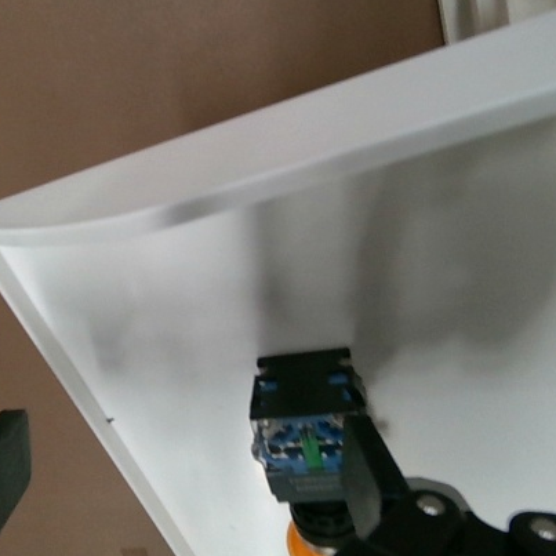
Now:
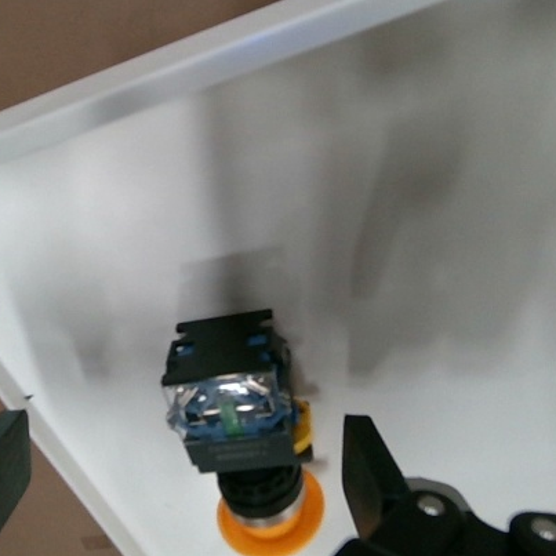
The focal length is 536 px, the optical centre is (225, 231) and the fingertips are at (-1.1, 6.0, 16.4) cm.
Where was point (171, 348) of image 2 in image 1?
[255, 383]
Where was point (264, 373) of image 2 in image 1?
[347, 412]
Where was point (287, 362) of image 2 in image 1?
[364, 398]
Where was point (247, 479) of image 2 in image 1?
[323, 510]
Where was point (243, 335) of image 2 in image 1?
[324, 373]
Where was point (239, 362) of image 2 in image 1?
[323, 400]
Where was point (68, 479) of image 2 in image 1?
[140, 498]
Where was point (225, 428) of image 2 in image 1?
[307, 461]
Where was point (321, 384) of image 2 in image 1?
[391, 415]
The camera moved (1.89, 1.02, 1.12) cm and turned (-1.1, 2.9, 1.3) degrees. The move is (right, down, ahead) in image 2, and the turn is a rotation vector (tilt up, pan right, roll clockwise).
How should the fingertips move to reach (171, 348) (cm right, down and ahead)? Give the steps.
Same point in image 1: (255, 383)
Lens distortion: small
Corrected for the turn = (255, 383) rotated by (1.1, -2.9, -1.3) degrees = (231, 371)
Disparity in x = 231 - 171 = 60 px
Pixels from centre = 231 - 225 = 6 px
Depth = (focal length * move right - pixels from centre * move ahead) / disparity = (536 * 1.89 - 6 * 1.12) / 60 = (1013.04 - 6.72) / 60 = 1006.32 / 60 = 16.8 cm
Right of the camera = (x - centre x) * depth / focal length = (171 - 225) * 16.8 / 536 = -1.7 cm
Down from the camera = (y - centre y) * depth / focal length = (348 - 231) * 16.8 / 536 = 3.7 cm
Offset = (right, down, depth) - fingertips = (-1.7, 3.7, 16.8) - (-1.1, 6.0, 16.4) = (-0.6, -2.3, 0.4) cm
Between the fingers? no
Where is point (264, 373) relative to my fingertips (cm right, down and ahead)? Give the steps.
Same point in image 1: (347, 412)
Lens distortion: small
Corrected for the turn = (347, 412) rotated by (1.1, -2.9, -1.3) degrees = (322, 396)
Disparity in x = 322 - 264 = 58 px
Pixels from centre = 322 - 225 = 97 px
Depth = (focal length * move right - pixels from centre * move ahead) / disparity = (536 * 1.89 - 97 * 1.12) / 58 = (1013.04 - 108.64) / 58 = 904.4 / 58 = 15.6 cm
Right of the camera = (x - centre x) * depth / focal length = (264 - 225) * 15.6 / 536 = 1.1 cm
Down from the camera = (y - centre y) * depth / focal length = (373 - 231) * 15.6 / 536 = 4.1 cm
Offset = (right, down, depth) - fingertips = (1.1, 4.1, 15.6) - (-1.1, 6.0, 16.4) = (2.2, -1.9, -0.8) cm
Between the fingers? no
